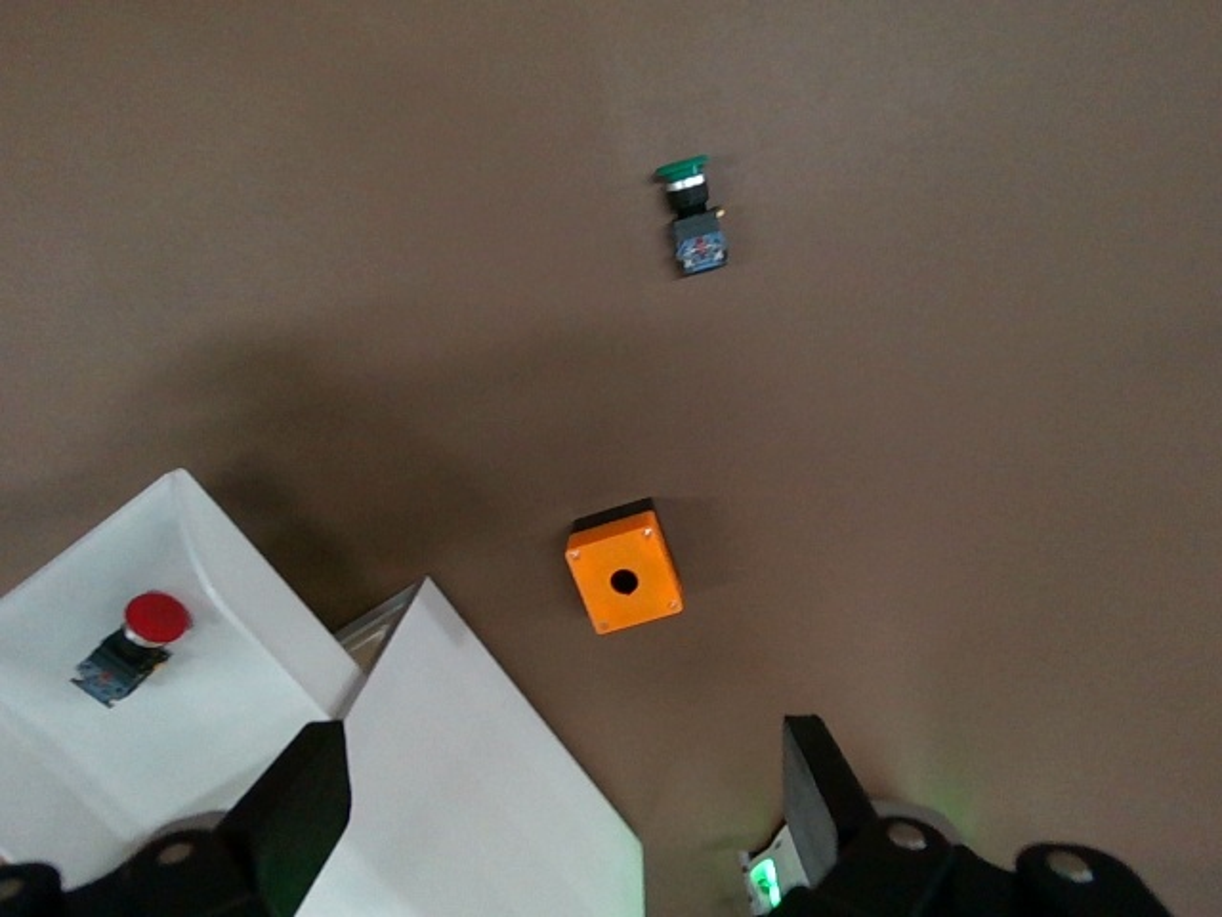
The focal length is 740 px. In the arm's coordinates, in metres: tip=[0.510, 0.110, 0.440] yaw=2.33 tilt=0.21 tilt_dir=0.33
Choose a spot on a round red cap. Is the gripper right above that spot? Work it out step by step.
Round red cap: pixel (159, 619)
Where the gripper would land: (645, 367)
Error right in the picture ≈ -0.320 m
Error up in the picture ≈ -0.142 m
Picture right, in the arm's axes = (cos(yaw), sin(yaw)) = (cos(2.33), sin(2.33)) = (-0.688, 0.725)
Picture up, in the arm's axes = (-sin(yaw), cos(yaw)) = (-0.725, -0.688)
Move = error right · picture right + error up · picture up = -0.320 · (-0.688, 0.725) + (-0.142) · (-0.725, -0.688) = (0.323, -0.134) m
New position = tip + move = (0.510, 0.110) + (0.323, -0.134) = (0.833, -0.024) m
Distance to move = √(0.323² + (-0.134)²) = 0.350 m
Lined up (within 0.02 m)? 0.350 ≥ 0.02, so no
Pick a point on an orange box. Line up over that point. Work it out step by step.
Orange box: pixel (617, 554)
Where the gripper would land: (645, 367)
Error right in the picture ≈ -0.018 m
Error up in the picture ≈ -0.136 m
Picture right, in the arm's axes = (cos(yaw), sin(yaw)) = (cos(2.33), sin(2.33)) = (-0.688, 0.725)
Picture up, in the arm's axes = (-sin(yaw), cos(yaw)) = (-0.725, -0.688)
Move = error right · picture right + error up · picture up = -0.018 · (-0.688, 0.725) + (-0.136) · (-0.725, -0.688) = (0.111, 0.081) m
New position = tip + move = (0.510, 0.110) + (0.111, 0.081) = (0.621, 0.191) m
Distance to move = √(0.111² + 0.081²) = 0.137 m
Lined up before moving (within 0.02 m)? 0.137 ≥ 0.02, so no
